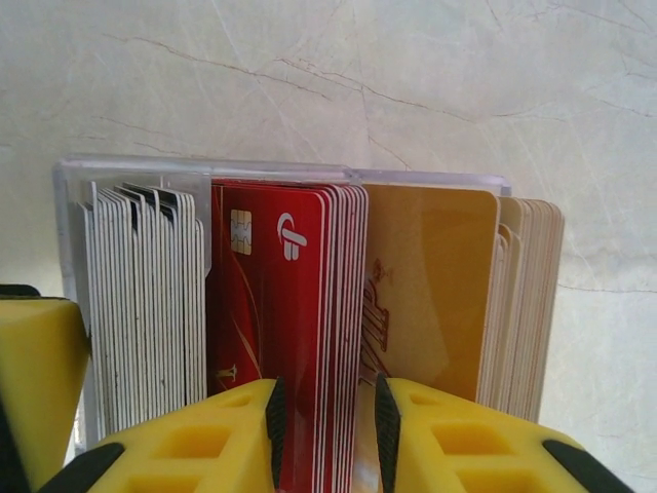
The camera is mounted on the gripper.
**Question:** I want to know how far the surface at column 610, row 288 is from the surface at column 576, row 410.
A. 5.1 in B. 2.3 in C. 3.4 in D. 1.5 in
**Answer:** B

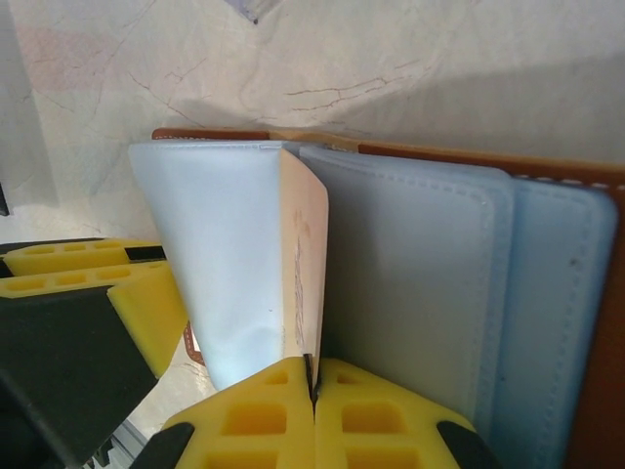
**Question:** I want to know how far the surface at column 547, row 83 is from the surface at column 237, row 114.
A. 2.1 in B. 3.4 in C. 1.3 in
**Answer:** B

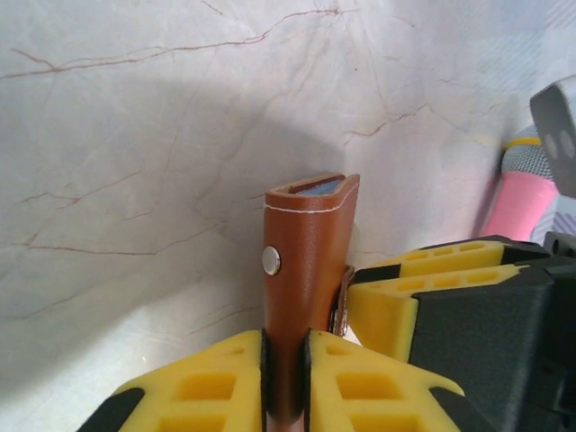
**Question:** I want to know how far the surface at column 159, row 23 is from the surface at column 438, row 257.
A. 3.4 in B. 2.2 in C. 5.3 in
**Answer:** C

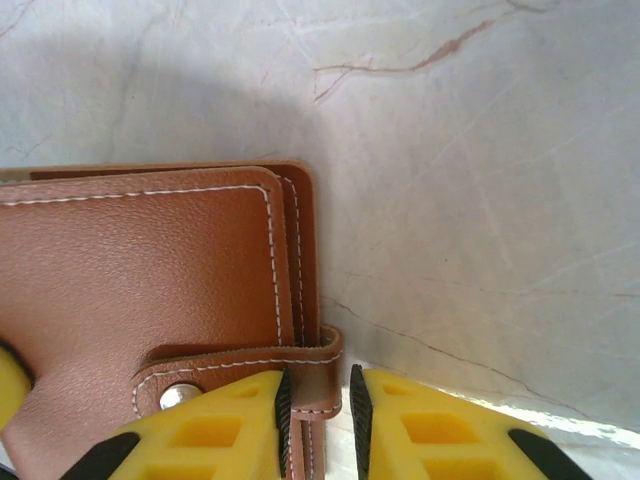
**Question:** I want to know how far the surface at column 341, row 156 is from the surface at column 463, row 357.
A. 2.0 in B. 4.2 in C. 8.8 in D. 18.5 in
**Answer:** A

